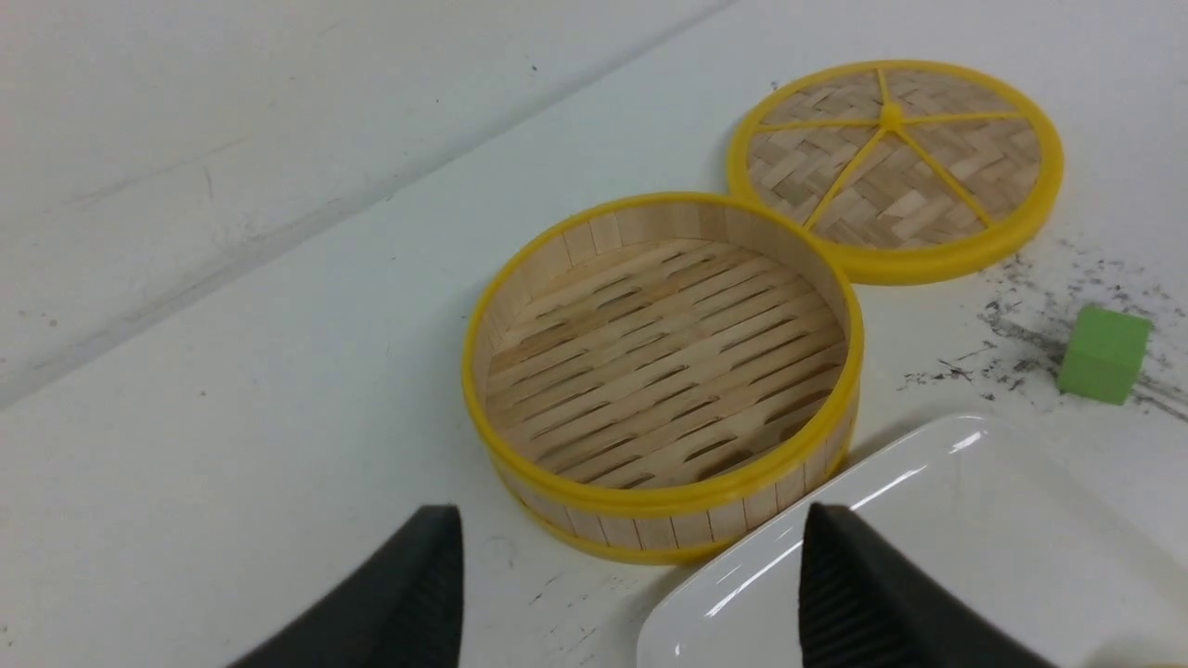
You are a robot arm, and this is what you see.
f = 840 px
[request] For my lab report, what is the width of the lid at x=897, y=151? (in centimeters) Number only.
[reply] 21.8
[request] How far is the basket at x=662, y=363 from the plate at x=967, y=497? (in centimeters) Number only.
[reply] 18.0
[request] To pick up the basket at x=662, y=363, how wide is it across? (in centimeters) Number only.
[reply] 22.5
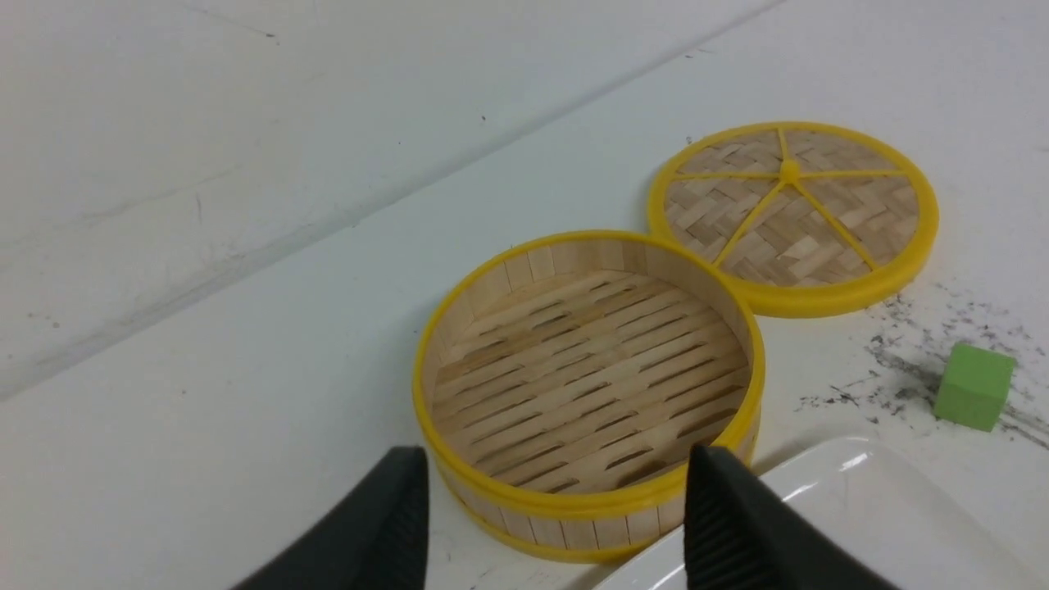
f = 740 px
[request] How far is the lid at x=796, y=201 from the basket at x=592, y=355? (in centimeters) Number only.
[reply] 20.9
